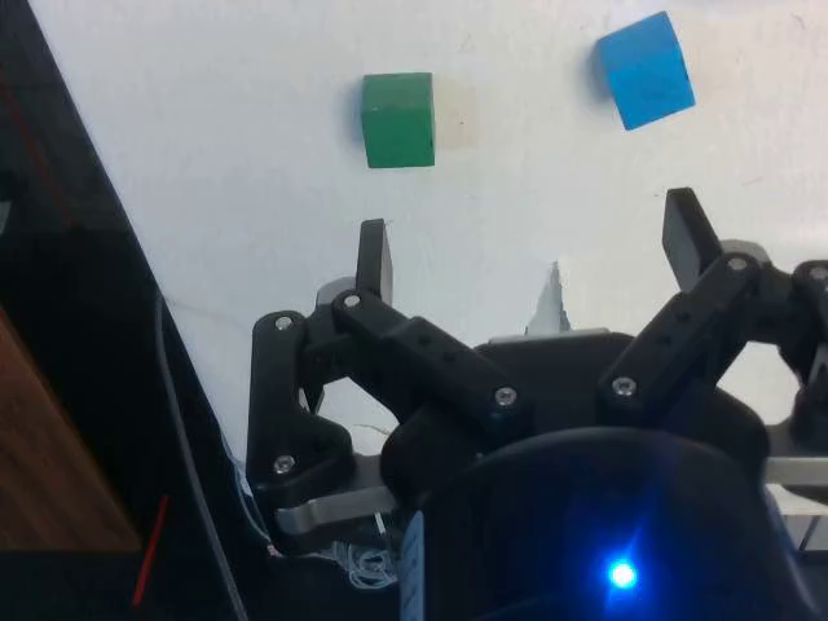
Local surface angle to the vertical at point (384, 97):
0 deg
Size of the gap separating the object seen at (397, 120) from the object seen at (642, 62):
11cm
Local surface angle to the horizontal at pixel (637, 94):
1 deg
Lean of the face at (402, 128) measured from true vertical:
88 deg
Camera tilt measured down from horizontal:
45 deg
